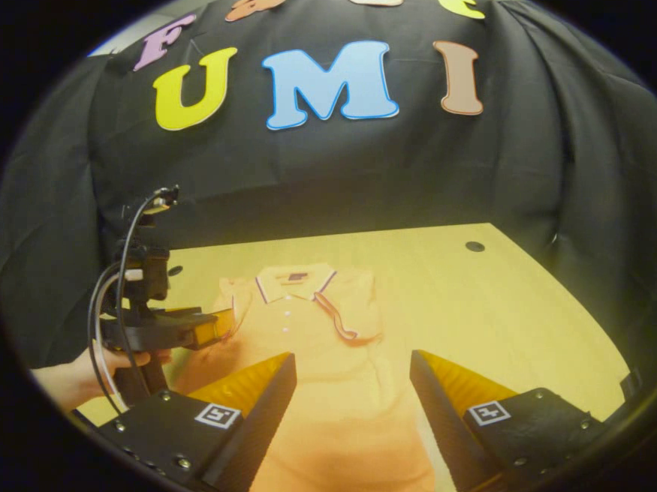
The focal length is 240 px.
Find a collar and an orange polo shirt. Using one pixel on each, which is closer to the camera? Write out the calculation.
Collar: at (319, 271), depth: about 51.1 cm
Orange polo shirt: at (356, 425), depth: about 21.5 cm
Depths: 21.5 < 51.1
Closer: orange polo shirt
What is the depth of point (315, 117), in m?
0.533
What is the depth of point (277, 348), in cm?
33.0
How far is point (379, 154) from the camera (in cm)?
59.0
